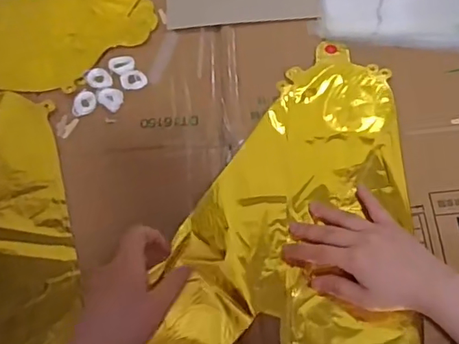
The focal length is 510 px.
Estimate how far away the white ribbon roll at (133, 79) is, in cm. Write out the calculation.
Edges: (119, 79), (147, 79)
Actual size ≈ 3.2 cm
Size in pixels = 147 − 119 = 28 px
Distance from the camera = focal length × actual size ÷ size in pixels = 510 × 3.2 ÷ 28 = 58.3 cm
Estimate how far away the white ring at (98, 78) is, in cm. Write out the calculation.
Edges: (84, 79), (112, 79)
Actual size ≈ 3.2 cm
Size in pixels = 112 − 84 = 28 px
Distance from the camera = focal length × actual size ÷ size in pixels = 510 × 3.2 ÷ 28 = 58.3 cm
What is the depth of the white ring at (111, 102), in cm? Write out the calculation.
Edges: (97, 99), (123, 99)
Actual size ≈ 3.0 cm
Size in pixels = 123 − 97 = 26 px
Distance from the camera = focal length × actual size ÷ size in pixels = 510 × 3.0 ÷ 26 = 58.8 cm
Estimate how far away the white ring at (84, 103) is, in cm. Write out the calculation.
Edges: (84, 89), (84, 116)
Actual size ≈ 2.9 cm
Size in pixels = 116 − 89 = 27 px
Distance from the camera = focal length × actual size ÷ size in pixels = 510 × 2.9 ÷ 27 = 54.8 cm
